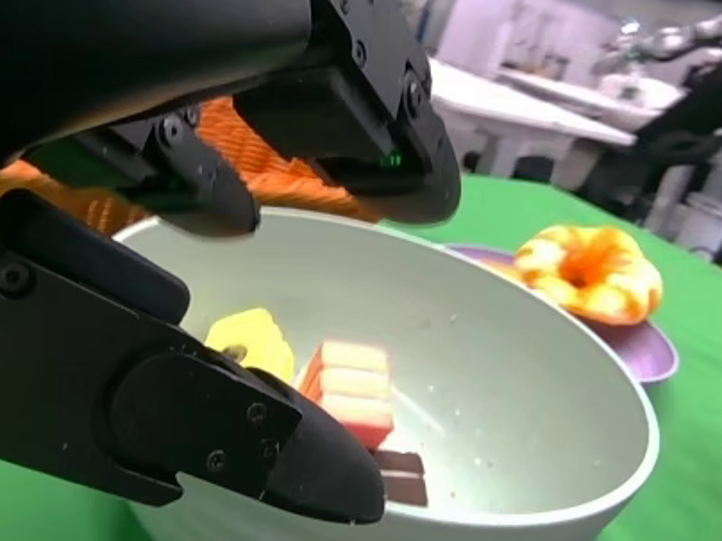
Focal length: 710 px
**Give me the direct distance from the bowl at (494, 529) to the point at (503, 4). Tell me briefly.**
About 5.66 m.

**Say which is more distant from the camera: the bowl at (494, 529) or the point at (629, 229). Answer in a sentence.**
The point at (629, 229) sits farther back.

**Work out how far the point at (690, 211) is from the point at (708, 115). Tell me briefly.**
Around 0.97 m, point to point.

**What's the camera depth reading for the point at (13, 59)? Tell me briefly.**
Maybe 0.07 m.

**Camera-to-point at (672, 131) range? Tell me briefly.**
1.93 m, roughly.

